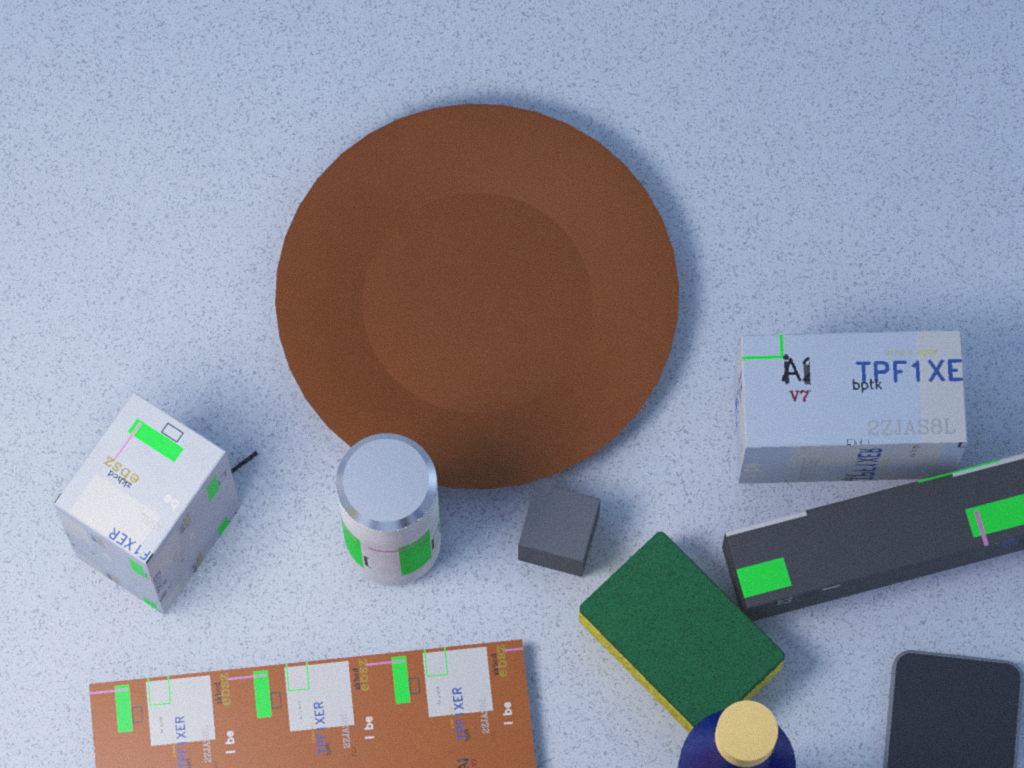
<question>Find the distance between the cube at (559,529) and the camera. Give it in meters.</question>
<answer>2.3</answer>
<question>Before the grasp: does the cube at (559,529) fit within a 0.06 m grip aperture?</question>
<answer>yes</answer>
